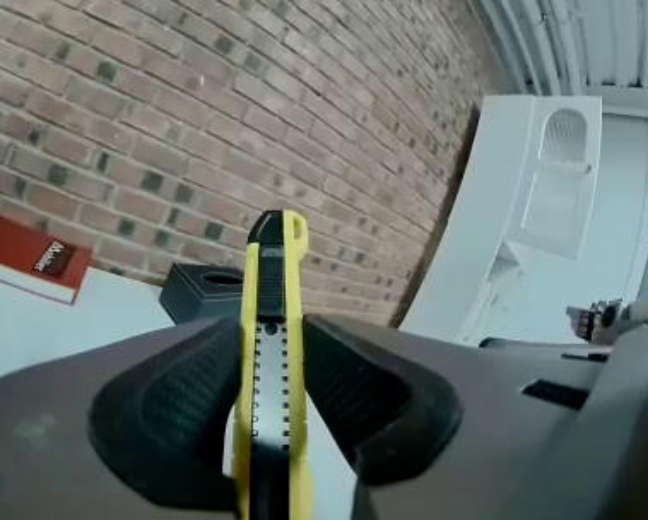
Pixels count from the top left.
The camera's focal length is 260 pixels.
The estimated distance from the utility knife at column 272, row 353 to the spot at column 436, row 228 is 48.4 in.
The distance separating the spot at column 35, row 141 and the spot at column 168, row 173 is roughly 11.2 in.
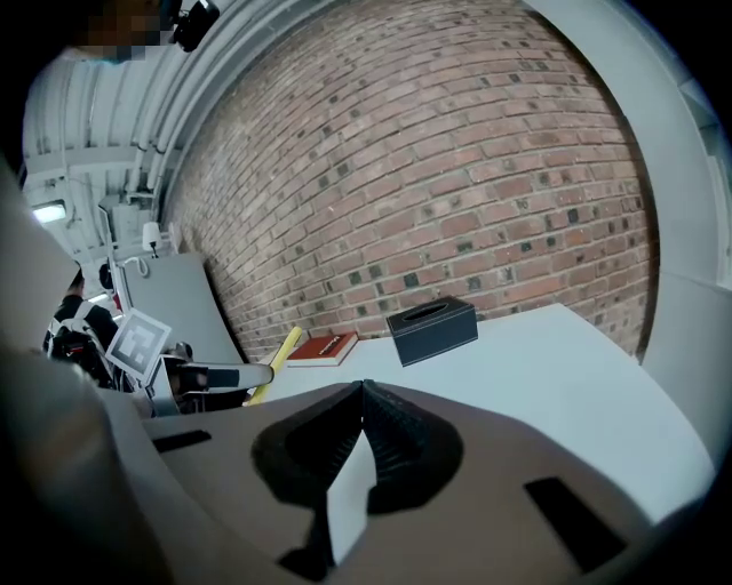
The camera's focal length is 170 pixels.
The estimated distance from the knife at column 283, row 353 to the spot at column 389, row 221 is 17.1 in.
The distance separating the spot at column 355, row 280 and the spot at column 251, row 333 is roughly 31.2 in.
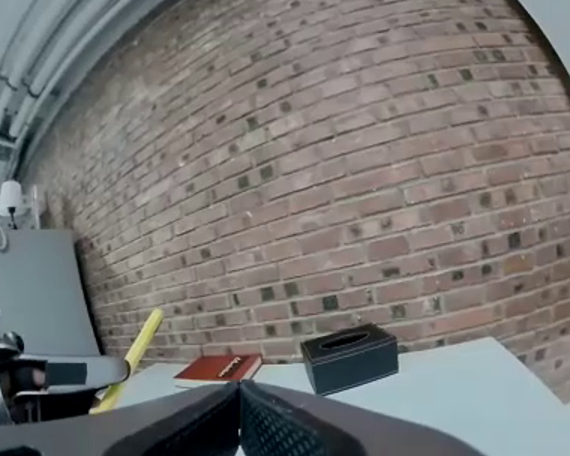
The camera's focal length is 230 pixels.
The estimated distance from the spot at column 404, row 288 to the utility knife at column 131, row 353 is 23.7 in.
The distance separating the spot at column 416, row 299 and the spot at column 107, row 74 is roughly 65.1 in.
